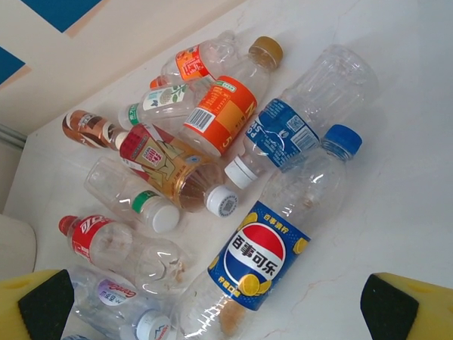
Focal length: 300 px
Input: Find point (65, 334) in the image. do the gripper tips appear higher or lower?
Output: In the image, the gripper tips appear higher than point (65, 334).
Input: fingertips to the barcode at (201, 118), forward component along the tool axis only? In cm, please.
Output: About 25.7 cm, forward only.
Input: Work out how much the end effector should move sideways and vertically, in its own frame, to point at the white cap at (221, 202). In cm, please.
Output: To center the white cap at (221, 202) on the tool axis, the gripper moves 0.6 cm right and 8.2 cm down.
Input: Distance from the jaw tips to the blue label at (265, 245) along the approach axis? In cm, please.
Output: 12.1 cm ahead.
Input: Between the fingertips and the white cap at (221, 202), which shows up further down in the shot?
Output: The fingertips are further down in the shot.
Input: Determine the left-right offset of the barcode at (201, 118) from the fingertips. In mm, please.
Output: Just about 16 mm left.
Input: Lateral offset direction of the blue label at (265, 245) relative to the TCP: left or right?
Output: Should be right.
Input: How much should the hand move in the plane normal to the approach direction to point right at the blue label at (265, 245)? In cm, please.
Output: It's 4.0 cm right and 8.3 cm down in the gripper's frame.
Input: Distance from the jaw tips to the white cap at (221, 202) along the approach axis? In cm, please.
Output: 18.6 cm or so.
